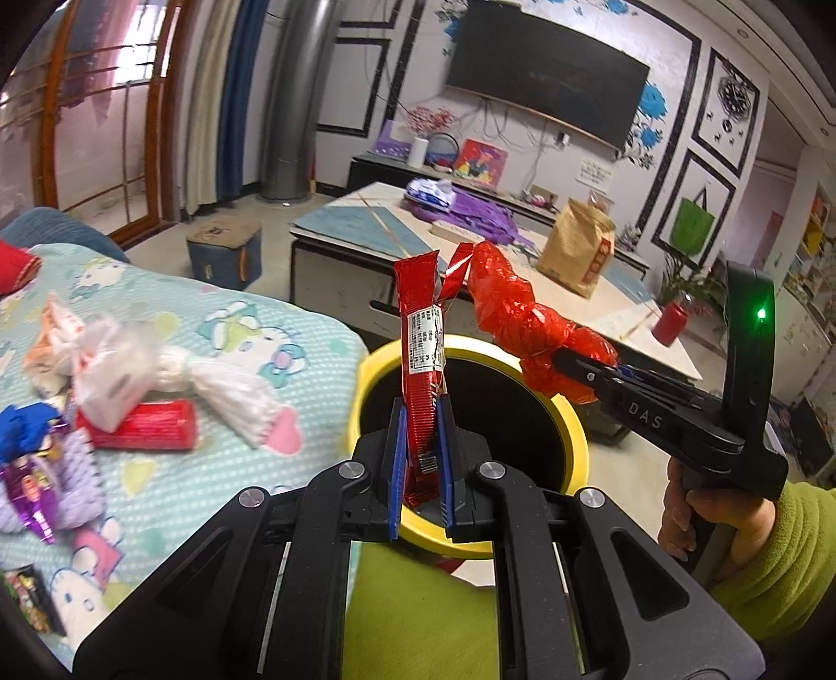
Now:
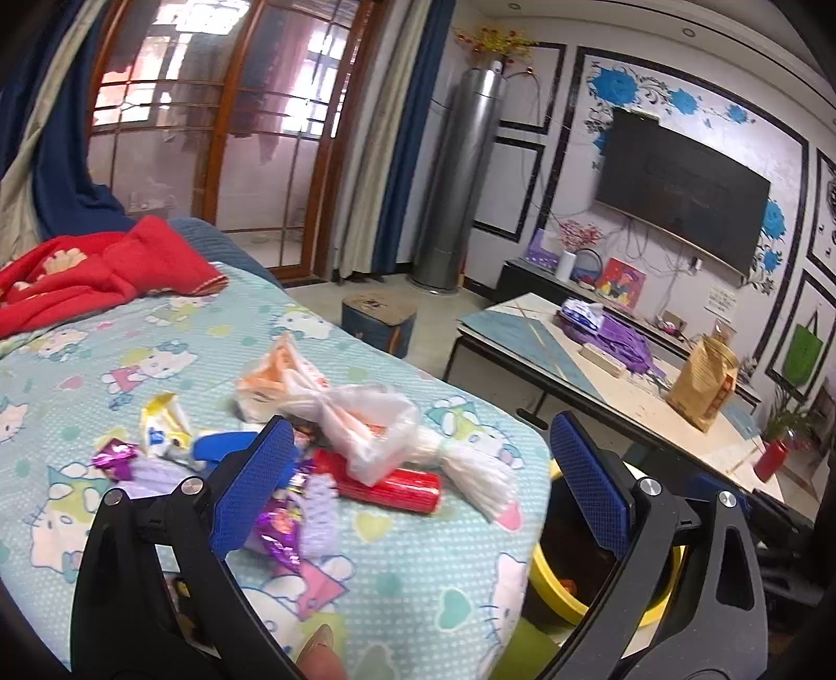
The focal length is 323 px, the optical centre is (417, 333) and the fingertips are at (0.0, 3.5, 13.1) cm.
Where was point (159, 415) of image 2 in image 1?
out of view
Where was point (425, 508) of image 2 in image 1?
[178, 444]
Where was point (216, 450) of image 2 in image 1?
out of view
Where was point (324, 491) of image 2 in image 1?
[79, 448]
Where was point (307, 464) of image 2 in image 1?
[60, 422]
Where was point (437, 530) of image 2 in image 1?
[194, 468]
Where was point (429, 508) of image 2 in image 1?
[182, 443]
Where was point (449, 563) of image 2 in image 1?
[208, 509]
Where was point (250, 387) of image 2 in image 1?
[31, 361]
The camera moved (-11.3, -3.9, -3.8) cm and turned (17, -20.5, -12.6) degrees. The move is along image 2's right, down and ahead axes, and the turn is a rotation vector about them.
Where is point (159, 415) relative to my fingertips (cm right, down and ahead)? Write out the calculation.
Match in image 1: out of view, so can't triangulate
Depth ~ 18.2 cm
Right of the camera ~ -19.8 cm
Down from the camera ~ 6.2 cm
Offset = (right, down, depth) - fingertips = (-19.8, 6.2, 18.2) - (0.0, 3.5, 13.1) = (-19.8, 2.7, 5.1) cm
Between the fingers? no
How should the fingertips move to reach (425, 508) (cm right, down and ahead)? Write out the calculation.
Match in image 1: (178, 444)
Lens distortion: too large to triangulate
Depth ~ 21.0 cm
Right of the camera ~ 0.6 cm
Down from the camera ~ 12.7 cm
Offset = (right, down, depth) - fingertips = (0.6, 12.7, 21.0) - (0.0, 3.5, 13.1) = (0.6, 9.2, 7.9) cm
Between the fingers? no
